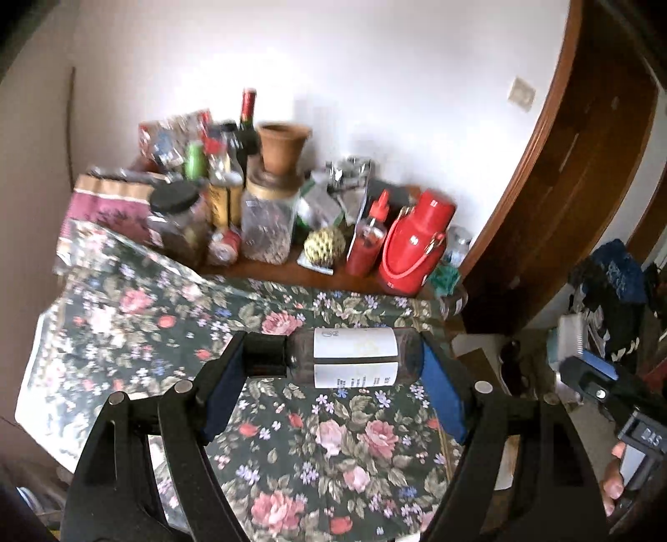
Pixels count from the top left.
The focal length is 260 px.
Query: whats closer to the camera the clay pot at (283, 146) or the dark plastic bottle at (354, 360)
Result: The dark plastic bottle
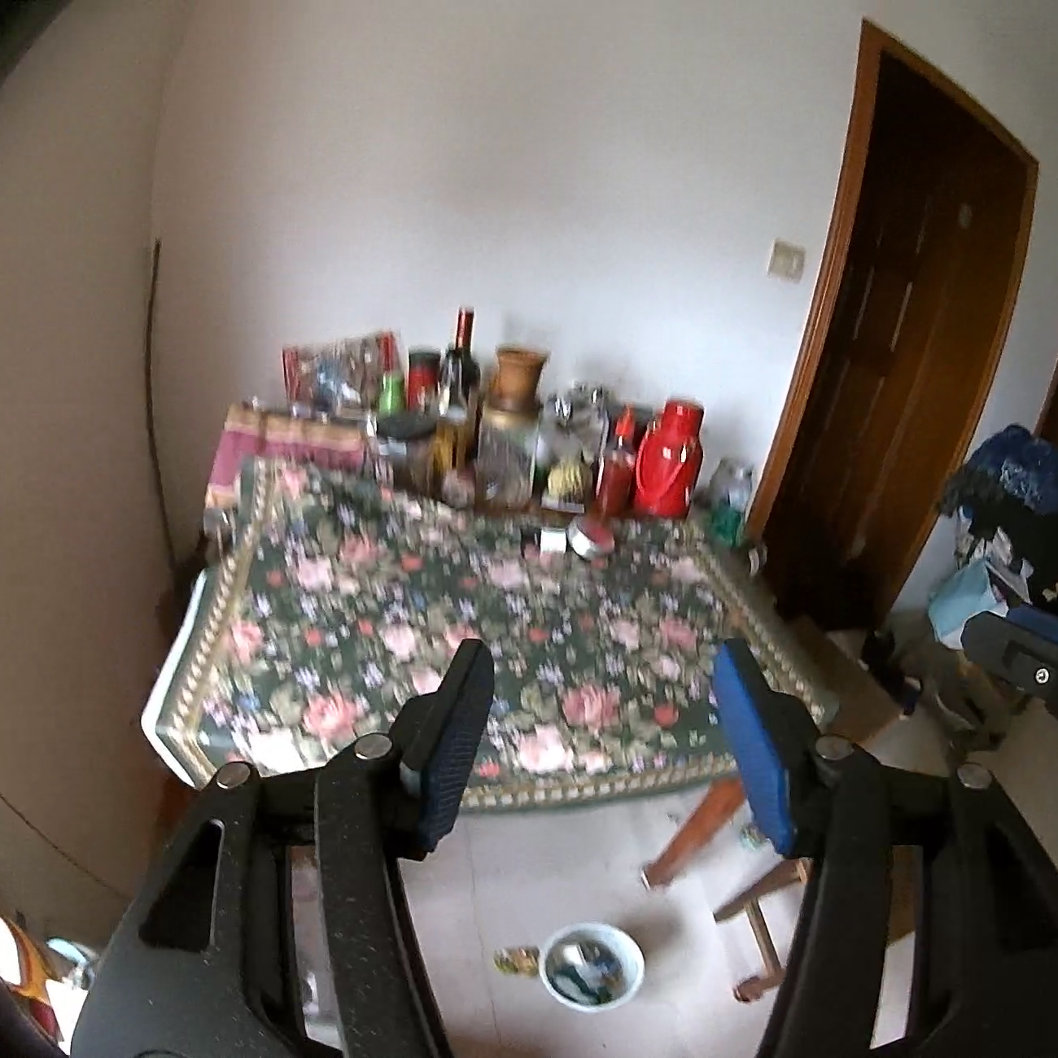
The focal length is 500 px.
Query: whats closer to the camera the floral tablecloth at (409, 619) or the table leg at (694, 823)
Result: The floral tablecloth
